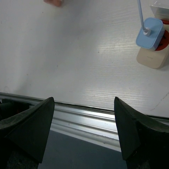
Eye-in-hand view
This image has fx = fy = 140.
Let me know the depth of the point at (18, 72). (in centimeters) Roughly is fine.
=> 56
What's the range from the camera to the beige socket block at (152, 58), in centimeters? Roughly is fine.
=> 24
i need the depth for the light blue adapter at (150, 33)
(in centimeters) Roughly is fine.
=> 20
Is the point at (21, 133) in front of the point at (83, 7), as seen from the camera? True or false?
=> True.
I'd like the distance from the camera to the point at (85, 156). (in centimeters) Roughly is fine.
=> 39
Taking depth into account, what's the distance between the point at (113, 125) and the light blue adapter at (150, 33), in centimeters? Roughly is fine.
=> 22
